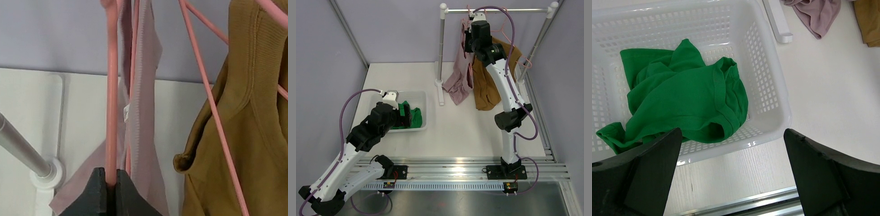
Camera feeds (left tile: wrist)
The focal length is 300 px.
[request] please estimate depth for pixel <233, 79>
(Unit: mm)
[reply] ~261 mm
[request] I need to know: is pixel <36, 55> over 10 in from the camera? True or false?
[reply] true
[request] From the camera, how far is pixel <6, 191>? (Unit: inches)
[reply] ~19 in
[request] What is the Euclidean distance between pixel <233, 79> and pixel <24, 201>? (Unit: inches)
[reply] ~16 in
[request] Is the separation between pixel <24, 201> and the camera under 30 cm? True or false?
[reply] false
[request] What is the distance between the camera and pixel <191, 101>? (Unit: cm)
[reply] ~57 cm
